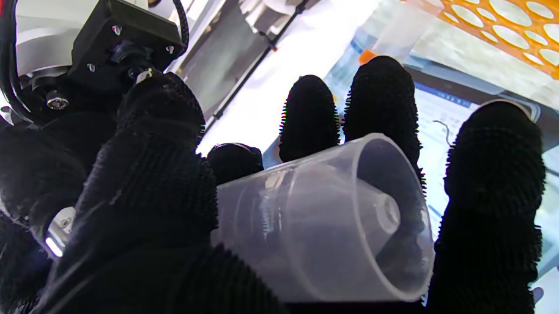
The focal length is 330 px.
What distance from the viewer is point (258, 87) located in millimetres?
1406

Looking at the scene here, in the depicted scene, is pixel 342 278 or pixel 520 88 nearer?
pixel 342 278

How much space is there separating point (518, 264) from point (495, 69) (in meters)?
0.493

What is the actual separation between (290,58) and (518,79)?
3.110ft

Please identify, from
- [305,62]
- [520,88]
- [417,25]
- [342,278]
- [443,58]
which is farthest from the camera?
[305,62]

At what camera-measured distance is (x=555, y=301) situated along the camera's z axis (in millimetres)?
477

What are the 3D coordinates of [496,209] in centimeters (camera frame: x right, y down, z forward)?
(5.9, 1.4, 8.8)

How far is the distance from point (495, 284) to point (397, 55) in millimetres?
233

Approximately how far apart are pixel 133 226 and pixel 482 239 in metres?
0.088

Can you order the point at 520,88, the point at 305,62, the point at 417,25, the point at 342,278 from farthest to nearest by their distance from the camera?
1. the point at 305,62
2. the point at 520,88
3. the point at 417,25
4. the point at 342,278

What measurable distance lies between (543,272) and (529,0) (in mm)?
504

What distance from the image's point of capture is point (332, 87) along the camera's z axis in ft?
3.360

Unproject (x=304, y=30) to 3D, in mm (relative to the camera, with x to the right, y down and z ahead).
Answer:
(104, -510, 1333)

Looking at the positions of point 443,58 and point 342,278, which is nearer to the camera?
point 342,278

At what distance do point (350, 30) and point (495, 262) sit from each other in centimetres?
110.1

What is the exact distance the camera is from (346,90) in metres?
0.970

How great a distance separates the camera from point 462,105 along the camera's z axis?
2.402 feet

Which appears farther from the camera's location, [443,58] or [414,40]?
[443,58]

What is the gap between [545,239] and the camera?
52.2 cm

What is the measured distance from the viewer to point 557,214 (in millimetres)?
525

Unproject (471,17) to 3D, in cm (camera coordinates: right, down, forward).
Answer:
(14.9, -10.8, 25.0)

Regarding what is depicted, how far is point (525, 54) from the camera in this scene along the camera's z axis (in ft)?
0.800

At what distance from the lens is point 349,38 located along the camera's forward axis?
1065mm
